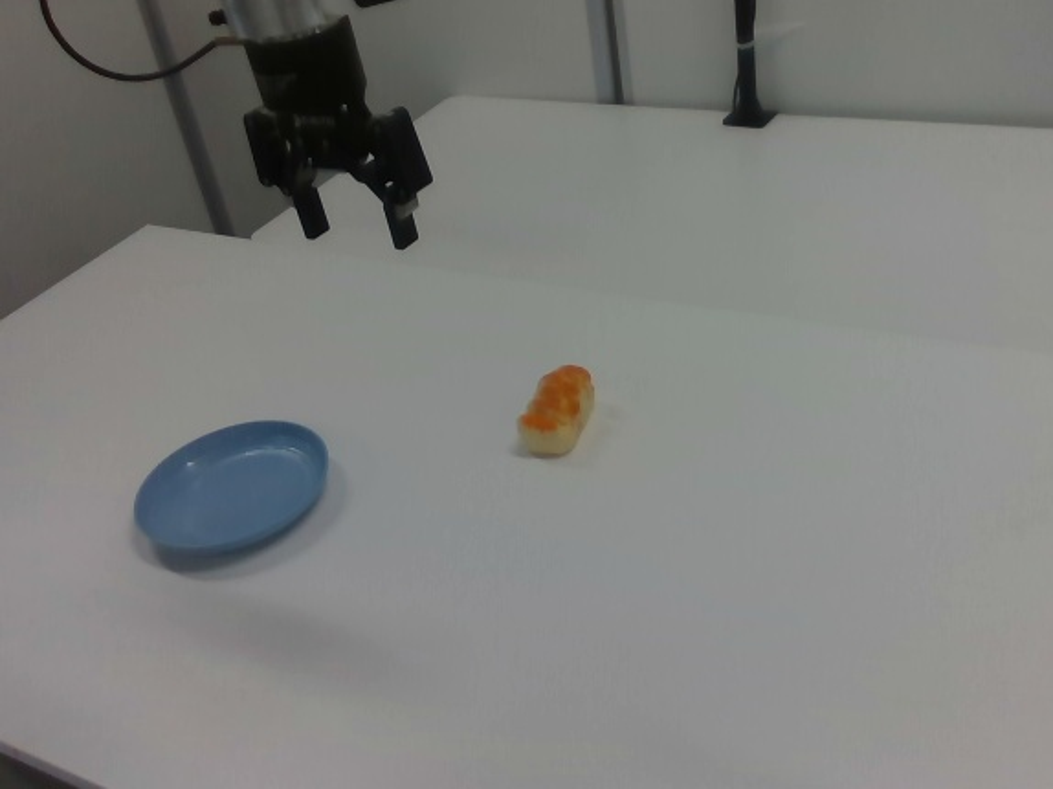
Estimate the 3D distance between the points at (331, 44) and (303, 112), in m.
0.05
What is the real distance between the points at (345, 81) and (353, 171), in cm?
6.4
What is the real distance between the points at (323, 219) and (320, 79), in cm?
14.7
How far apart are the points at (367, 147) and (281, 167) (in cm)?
9.9
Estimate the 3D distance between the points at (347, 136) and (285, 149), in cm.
9.3
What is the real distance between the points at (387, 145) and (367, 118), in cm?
2.9
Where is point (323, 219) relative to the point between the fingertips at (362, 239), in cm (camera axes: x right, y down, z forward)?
-3.5, -1.8, 2.2
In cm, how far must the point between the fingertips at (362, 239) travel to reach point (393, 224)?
5.3
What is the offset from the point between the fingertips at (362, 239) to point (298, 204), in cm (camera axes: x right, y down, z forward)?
-5.0, -2.7, 0.0
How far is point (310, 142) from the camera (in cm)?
81.5
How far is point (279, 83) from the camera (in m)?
0.76
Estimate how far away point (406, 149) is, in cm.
78.7
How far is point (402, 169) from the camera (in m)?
0.78
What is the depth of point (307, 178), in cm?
86.5
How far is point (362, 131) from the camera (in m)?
0.79
